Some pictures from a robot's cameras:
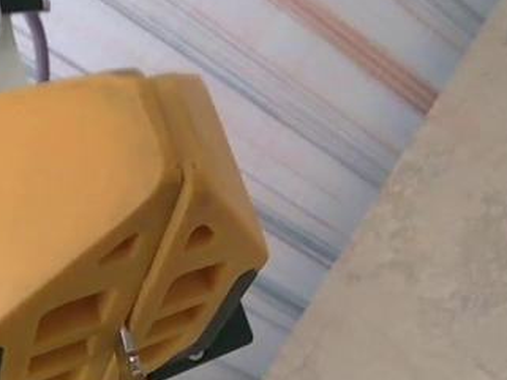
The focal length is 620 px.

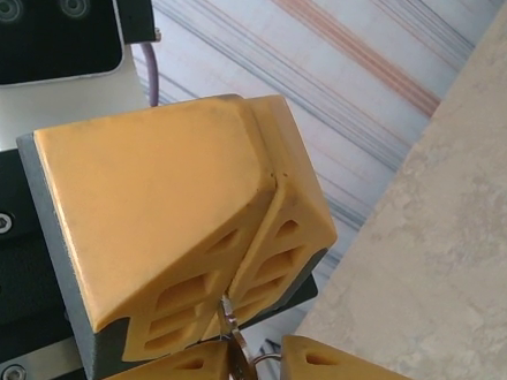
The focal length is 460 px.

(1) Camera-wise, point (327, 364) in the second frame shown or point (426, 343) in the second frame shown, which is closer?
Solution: point (327, 364) in the second frame shown
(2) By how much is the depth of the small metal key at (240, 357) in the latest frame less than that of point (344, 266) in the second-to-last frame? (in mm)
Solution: 602 millimetres
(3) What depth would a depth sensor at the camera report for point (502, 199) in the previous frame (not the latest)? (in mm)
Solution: 547 millimetres
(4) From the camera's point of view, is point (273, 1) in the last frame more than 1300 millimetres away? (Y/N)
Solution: N
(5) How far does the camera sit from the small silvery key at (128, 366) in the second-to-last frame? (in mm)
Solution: 92 millimetres
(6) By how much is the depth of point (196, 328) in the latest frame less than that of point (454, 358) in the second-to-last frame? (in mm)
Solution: 406 millimetres
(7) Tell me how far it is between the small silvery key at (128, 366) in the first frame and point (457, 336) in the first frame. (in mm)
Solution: 462 millimetres
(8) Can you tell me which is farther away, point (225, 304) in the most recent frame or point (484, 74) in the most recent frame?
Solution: point (484, 74) in the most recent frame
